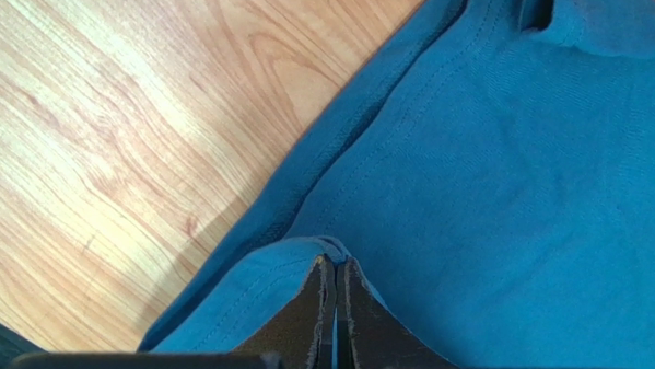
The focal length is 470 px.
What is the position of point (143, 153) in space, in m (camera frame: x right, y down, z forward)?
(-0.076, -0.012, 0.198)

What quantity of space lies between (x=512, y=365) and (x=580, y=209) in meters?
0.098

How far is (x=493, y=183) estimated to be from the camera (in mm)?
233

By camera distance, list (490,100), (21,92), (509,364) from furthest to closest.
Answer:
(509,364) → (490,100) → (21,92)

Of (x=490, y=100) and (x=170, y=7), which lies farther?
(x=490, y=100)

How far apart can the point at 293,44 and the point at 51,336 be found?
167 millimetres

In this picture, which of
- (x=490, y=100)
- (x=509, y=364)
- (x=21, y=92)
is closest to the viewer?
(x=21, y=92)

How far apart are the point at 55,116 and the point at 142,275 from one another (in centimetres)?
7.5

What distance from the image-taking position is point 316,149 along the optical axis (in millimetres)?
210

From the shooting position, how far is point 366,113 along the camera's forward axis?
0.211 metres

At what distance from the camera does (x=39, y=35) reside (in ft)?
0.588

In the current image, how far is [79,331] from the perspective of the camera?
0.695 ft

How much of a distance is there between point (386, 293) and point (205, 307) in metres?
0.090

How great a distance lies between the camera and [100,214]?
0.657 ft

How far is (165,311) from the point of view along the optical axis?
21.4 centimetres

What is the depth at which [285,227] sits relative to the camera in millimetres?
215

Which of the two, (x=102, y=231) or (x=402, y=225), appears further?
(x=402, y=225)

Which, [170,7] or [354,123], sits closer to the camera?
[170,7]

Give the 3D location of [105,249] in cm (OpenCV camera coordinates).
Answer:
(-9.6, 2.8, 20.4)

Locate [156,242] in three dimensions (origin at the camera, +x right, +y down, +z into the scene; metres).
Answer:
(-0.075, 0.026, 0.208)

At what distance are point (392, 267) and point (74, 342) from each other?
5.99 inches

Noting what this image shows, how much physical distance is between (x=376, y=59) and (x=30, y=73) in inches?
5.36

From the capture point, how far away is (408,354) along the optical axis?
0.250 feet
